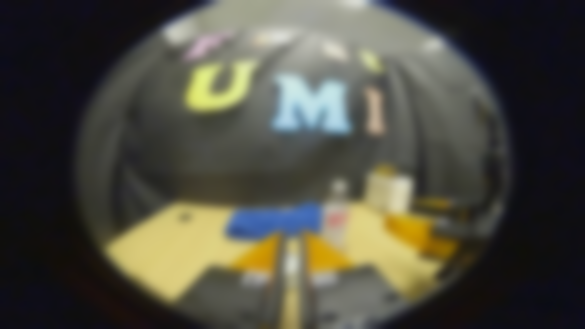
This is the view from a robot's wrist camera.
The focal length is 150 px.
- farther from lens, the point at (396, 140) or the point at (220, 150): the point at (396, 140)
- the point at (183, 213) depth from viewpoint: 494 mm
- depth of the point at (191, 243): 305 mm
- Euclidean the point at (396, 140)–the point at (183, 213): 1218 mm
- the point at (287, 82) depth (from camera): 616 mm
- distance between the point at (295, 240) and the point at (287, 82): 768 mm
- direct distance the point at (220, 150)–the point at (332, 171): 529 mm
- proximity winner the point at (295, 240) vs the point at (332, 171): the point at (295, 240)
